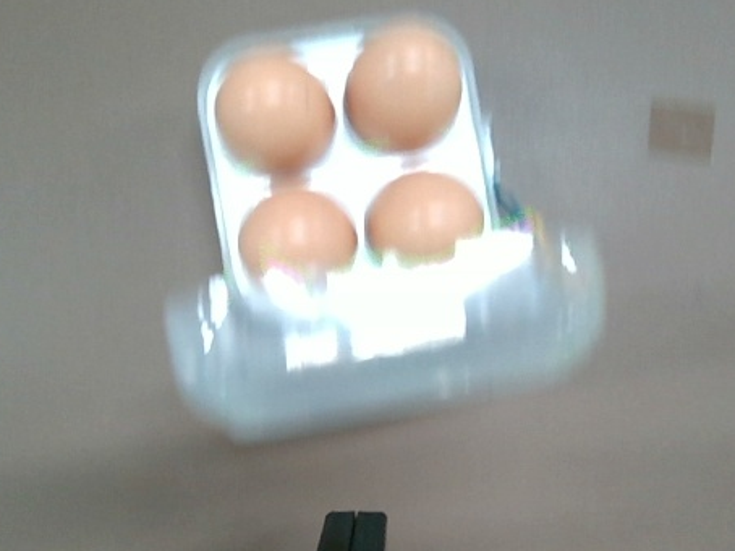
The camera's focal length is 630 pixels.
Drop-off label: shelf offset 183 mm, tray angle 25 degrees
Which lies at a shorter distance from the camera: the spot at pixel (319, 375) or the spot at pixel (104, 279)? the spot at pixel (319, 375)
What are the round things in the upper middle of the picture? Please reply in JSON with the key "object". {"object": "eggs"}
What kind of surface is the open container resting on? It is on a plain, greyish-brown surface.
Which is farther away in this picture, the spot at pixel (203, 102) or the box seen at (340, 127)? the spot at pixel (203, 102)
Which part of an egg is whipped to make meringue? The egg white
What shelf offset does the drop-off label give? 183 mm
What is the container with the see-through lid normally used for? Storing and protecting eggs
